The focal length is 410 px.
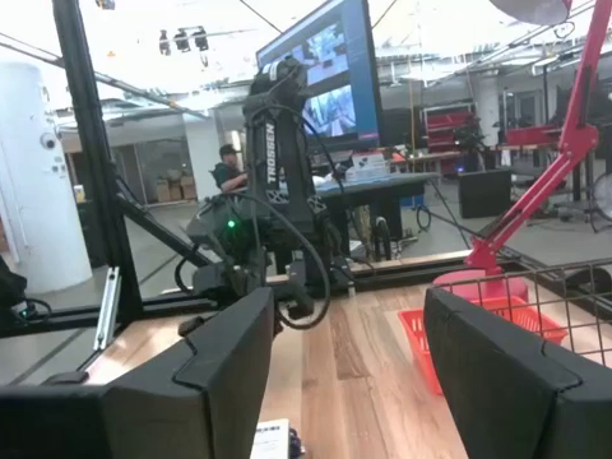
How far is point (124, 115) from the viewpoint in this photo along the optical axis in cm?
434.1

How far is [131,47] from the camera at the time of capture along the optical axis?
4218mm

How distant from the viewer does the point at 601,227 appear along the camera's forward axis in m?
3.704

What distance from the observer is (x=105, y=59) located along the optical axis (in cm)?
420.5

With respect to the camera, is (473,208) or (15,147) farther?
(473,208)

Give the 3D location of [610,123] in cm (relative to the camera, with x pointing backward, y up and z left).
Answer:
(-400.9, 104.8, -299.6)

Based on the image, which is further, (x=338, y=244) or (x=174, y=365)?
(x=338, y=244)

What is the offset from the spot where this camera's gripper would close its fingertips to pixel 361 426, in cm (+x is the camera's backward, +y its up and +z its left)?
(-28.8, -17.1, -4.2)

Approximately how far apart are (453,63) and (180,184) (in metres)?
3.105

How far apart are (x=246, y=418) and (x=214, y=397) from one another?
22 mm

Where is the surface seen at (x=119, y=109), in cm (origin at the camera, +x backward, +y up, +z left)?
(-432.3, 124.9, 193.7)

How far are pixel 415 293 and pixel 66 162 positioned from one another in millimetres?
3695

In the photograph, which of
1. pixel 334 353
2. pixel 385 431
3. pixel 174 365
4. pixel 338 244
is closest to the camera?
pixel 174 365

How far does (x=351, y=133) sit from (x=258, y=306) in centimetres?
119.7

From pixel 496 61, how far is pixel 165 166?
361.8cm

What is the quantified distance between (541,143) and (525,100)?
48.7 cm

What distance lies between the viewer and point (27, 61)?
11.154 ft

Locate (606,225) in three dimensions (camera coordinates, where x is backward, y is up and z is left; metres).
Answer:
(-3.752, 0.041, -2.771)

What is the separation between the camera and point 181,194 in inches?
175.91

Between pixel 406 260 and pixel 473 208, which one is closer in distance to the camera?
pixel 406 260

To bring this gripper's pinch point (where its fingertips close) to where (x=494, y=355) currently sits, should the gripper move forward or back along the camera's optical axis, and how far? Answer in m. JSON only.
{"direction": "back", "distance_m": 0.036}

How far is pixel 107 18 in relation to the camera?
4105 mm

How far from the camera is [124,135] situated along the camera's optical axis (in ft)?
14.322

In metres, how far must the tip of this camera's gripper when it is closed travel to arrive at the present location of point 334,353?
0.462

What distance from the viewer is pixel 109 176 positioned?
724mm

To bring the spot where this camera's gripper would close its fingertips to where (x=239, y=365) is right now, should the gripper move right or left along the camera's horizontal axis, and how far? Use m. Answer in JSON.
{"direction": "left", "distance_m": 0.024}

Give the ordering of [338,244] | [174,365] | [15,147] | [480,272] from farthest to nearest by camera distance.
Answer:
[15,147] > [338,244] > [480,272] > [174,365]
